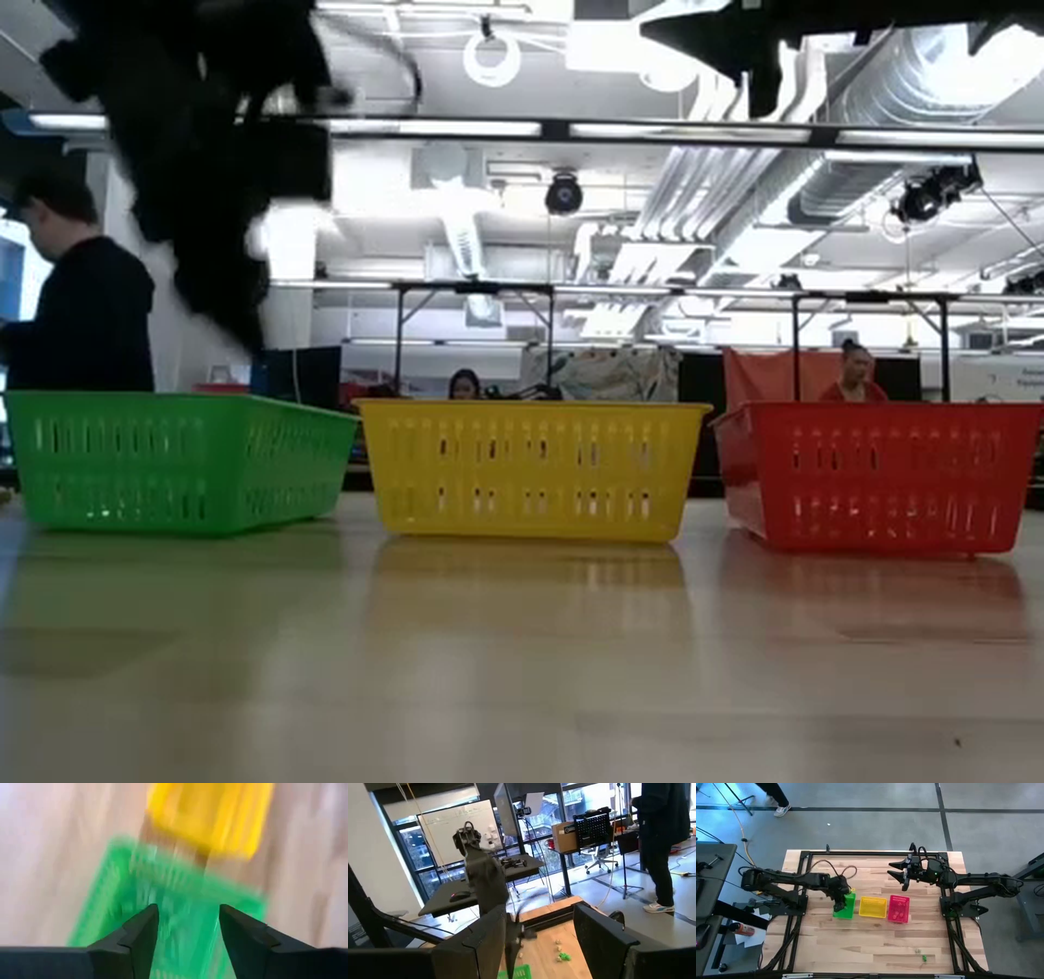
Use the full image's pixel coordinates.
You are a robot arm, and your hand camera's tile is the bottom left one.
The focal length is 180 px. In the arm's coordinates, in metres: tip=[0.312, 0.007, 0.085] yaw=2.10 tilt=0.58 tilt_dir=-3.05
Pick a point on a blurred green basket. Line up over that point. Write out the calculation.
Blurred green basket: pixel (163, 892)
Going straight down, the gripper lands at: (161, 912)
Error right in the image ~ 0.000 m
Error up in the image ~ 0.023 m
Image right, in the arm's axes = (cos(yaw), sin(yaw)) = (cos(2.10), sin(2.10)) = (-0.505, 0.863)
Image up, in the arm's axes = (-sin(yaw), cos(yaw)) = (-0.863, -0.505)
Move = error right * image right + error up * image up = 0.000 * (-0.505, 0.863) + 0.023 * (-0.863, -0.505) = (-0.020, -0.012) m
Target = tip + move = (0.312, 0.007) + (-0.020, -0.012) = (0.292, -0.005) m
Length of the move = sqrt((-0.020)**2 + (-0.012)**2) = 0.023 m
Lined up already (within 0.02 m)? 0.023 >= 0.02, so no
